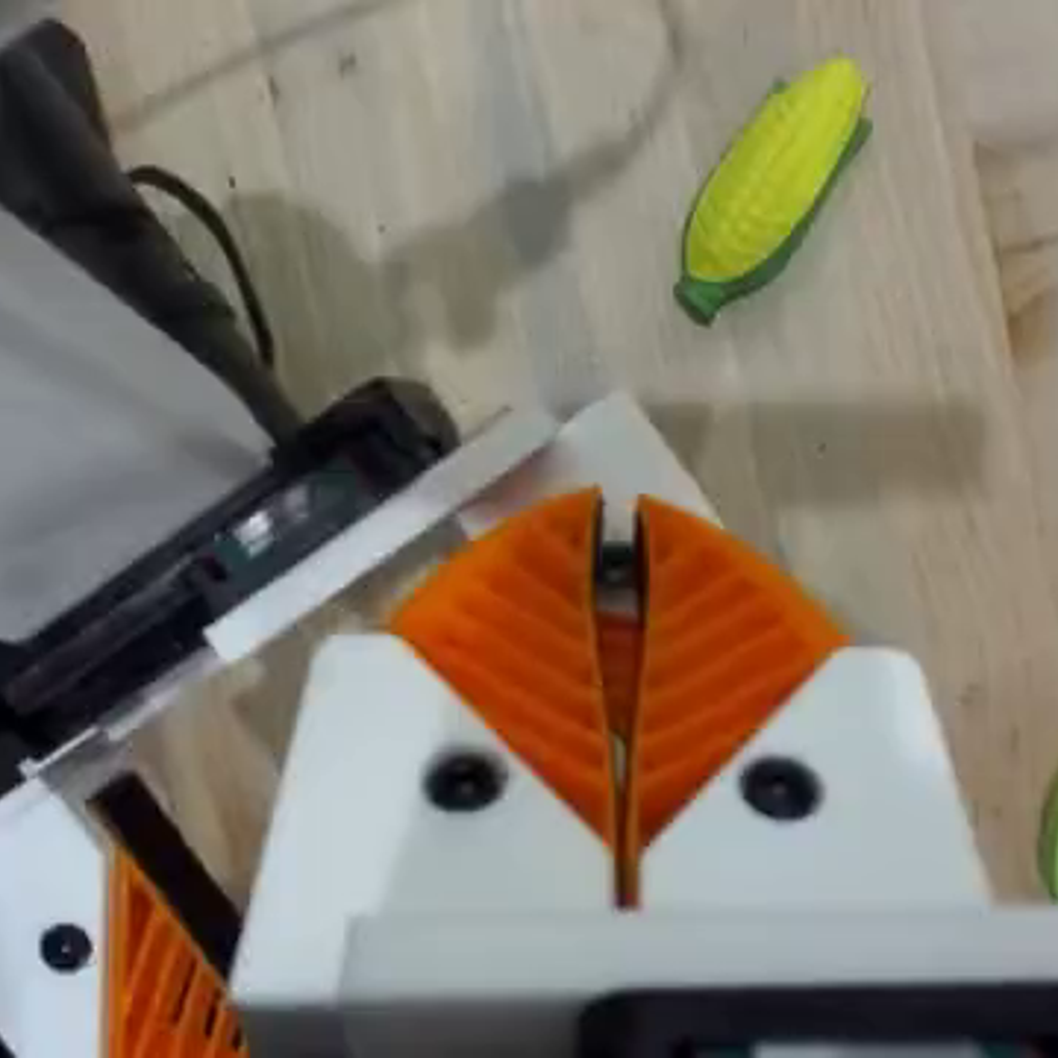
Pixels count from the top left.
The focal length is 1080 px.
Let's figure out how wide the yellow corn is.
about 35 millimetres
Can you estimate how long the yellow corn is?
about 94 millimetres
